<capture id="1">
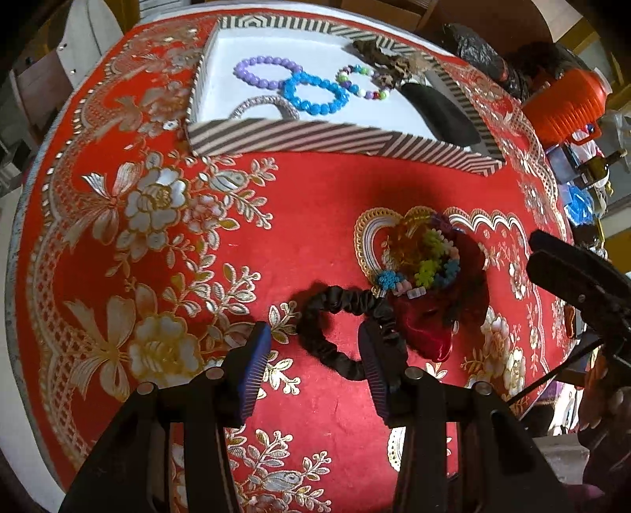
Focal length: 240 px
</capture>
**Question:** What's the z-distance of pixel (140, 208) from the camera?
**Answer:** about 13.1 cm

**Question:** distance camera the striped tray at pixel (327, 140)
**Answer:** about 16.2 cm

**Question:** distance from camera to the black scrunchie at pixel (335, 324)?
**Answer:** about 14.8 cm

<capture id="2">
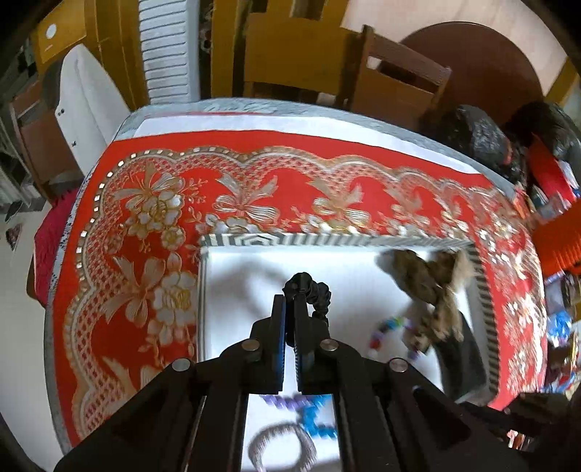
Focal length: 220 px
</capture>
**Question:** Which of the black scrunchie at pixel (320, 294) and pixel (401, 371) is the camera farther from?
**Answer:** the black scrunchie at pixel (320, 294)

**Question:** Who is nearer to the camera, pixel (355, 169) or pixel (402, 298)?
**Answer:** pixel (402, 298)

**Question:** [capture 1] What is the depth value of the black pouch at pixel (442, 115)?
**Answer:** about 21.4 cm

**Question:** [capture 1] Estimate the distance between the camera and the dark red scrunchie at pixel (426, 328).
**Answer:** about 15.0 cm

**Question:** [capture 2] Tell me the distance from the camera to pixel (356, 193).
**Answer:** about 26.9 cm

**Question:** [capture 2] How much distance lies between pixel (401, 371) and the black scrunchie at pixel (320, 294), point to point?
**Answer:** about 7.9 cm

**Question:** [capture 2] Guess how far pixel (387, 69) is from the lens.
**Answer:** about 59.3 cm

